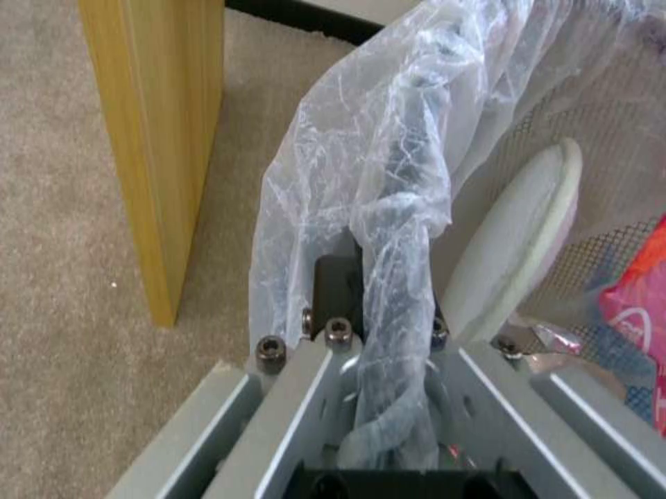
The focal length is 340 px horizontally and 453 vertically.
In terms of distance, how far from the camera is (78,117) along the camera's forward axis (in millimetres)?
595

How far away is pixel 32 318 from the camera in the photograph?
0.430 metres

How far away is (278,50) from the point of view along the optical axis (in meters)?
0.815

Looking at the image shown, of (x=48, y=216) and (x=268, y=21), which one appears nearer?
(x=48, y=216)

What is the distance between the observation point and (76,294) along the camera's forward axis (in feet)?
1.492

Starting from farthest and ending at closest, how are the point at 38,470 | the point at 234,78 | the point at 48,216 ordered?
the point at 234,78
the point at 48,216
the point at 38,470

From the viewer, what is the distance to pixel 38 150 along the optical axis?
1.802 ft

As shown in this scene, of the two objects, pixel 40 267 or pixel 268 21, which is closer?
pixel 40 267

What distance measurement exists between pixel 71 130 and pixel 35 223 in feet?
0.514

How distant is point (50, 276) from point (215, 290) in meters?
0.220

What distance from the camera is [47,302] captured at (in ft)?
1.452

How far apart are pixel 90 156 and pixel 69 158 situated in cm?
3.0

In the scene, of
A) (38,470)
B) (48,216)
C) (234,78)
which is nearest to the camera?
(38,470)

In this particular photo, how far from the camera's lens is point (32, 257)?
471 millimetres

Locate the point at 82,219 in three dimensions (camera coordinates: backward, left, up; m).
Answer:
(-0.512, 0.381, 0.037)

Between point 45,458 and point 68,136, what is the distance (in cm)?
41.2

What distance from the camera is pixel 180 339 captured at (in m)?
0.461

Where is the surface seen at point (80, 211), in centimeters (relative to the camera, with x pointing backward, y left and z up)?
(-51.7, 38.8, 4.7)

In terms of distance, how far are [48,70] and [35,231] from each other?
0.288 metres

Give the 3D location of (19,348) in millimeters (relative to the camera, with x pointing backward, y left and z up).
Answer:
(-410, 384, -89)

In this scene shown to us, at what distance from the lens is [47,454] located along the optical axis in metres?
0.360

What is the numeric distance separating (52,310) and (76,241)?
0.088m

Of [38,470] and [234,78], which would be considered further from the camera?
[234,78]
